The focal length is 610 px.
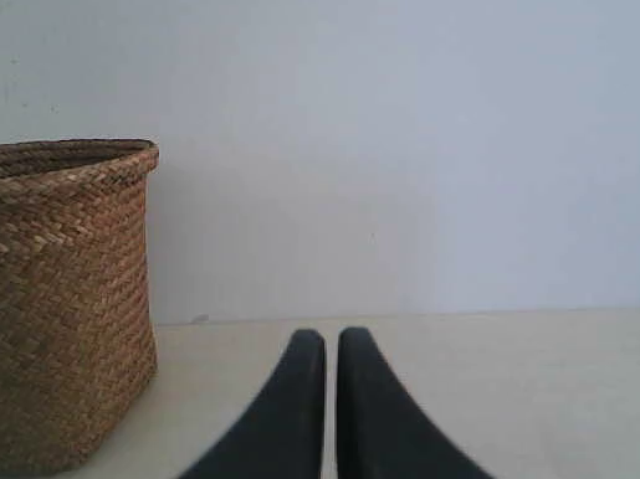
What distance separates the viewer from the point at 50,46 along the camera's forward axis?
0.647 m

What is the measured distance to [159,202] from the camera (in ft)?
2.267

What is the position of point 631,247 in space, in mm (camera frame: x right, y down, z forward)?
(327, 8, 640)

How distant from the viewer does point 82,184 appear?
1.479 feet

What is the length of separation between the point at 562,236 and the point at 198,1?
448 mm

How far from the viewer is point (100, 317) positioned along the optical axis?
19.65 inches

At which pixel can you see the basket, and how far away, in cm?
[41, 300], 46.5 cm

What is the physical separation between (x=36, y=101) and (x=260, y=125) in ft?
0.807

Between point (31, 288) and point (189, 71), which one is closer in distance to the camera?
point (31, 288)

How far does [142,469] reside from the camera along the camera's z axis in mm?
498

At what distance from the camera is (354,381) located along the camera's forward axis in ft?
0.307

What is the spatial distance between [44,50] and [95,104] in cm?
7.5

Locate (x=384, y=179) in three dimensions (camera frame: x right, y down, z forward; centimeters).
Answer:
(6.9, -6.4, 64.9)

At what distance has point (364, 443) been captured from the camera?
77mm

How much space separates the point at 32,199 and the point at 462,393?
0.378 meters

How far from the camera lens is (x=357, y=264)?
2.255ft

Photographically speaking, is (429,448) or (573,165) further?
(573,165)

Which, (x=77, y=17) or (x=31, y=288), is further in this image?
(x=77, y=17)
